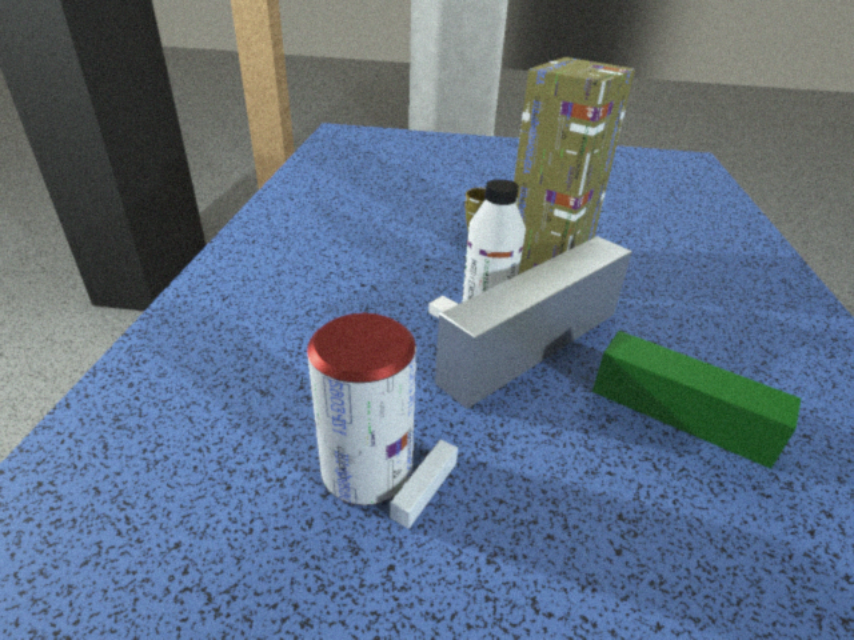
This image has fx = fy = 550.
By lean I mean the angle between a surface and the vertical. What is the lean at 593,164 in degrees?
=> 1 degree
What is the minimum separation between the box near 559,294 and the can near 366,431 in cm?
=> 6.8 cm
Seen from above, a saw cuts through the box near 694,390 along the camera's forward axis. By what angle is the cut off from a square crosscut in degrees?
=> 34 degrees
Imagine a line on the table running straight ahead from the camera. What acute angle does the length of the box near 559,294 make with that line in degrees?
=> 47 degrees
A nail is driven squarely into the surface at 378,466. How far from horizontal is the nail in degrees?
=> 0 degrees
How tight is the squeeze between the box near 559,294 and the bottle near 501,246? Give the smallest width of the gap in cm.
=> 2.7 cm
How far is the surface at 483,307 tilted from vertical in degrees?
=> 90 degrees
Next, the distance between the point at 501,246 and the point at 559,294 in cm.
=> 7.5 cm
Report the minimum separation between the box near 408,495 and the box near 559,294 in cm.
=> 5.6 cm
